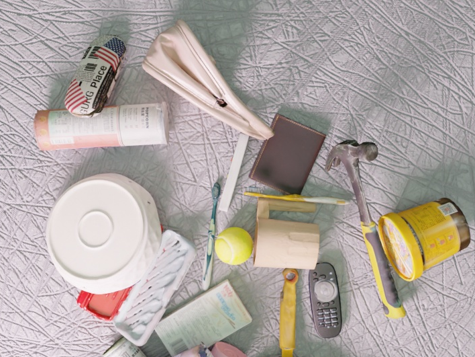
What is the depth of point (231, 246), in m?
1.020
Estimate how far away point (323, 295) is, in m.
1.071
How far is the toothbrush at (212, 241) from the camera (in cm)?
107.6
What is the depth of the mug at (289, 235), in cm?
105.2
